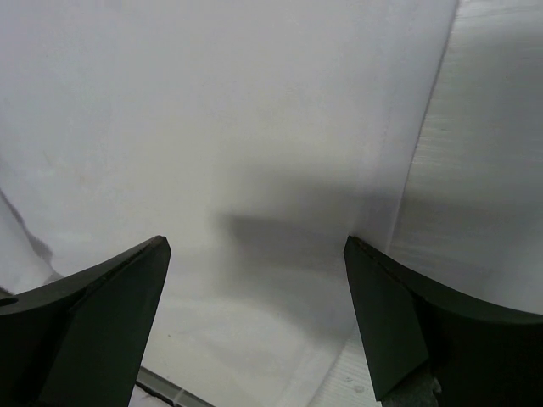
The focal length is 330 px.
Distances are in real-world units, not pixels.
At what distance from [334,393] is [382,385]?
0.11 meters

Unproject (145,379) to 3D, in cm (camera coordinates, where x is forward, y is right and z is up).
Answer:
(32.6, -12.5, -16.9)

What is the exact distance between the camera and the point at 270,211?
0.16 m

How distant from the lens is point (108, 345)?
0.09m

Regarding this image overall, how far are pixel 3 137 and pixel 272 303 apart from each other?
0.786ft

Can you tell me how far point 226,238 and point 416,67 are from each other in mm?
122

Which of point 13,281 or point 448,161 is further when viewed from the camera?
point 13,281

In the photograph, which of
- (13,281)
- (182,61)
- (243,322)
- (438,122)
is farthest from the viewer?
(13,281)

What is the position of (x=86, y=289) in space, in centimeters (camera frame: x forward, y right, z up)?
(8.5, -4.8, -2.1)

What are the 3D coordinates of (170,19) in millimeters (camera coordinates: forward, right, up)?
(140, -43, 81)

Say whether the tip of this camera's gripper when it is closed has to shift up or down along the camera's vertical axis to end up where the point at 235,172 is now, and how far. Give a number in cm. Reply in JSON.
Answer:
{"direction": "up", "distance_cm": 3.4}

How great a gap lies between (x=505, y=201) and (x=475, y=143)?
0.02m

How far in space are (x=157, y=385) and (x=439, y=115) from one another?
33.5 centimetres

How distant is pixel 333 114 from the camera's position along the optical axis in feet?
0.41

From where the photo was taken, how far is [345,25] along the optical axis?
0.11m

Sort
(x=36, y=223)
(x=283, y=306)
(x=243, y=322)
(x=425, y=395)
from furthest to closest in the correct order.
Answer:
(x=36, y=223) > (x=243, y=322) > (x=283, y=306) > (x=425, y=395)

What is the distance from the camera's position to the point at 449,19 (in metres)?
0.10

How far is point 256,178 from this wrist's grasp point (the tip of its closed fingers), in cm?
3.2

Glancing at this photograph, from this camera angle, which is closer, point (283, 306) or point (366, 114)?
point (366, 114)

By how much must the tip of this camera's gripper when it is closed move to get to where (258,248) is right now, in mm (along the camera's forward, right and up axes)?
(26, -1, -5)

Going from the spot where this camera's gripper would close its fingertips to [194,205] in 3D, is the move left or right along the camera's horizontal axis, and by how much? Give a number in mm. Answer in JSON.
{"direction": "left", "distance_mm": 36}

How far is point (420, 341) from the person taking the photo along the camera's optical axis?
3.09 inches

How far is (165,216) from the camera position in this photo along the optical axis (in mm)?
200

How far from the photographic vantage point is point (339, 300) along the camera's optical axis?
0.541 feet

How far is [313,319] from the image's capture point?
17.9 cm

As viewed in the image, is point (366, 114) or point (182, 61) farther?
point (182, 61)

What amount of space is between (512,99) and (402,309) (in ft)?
0.23
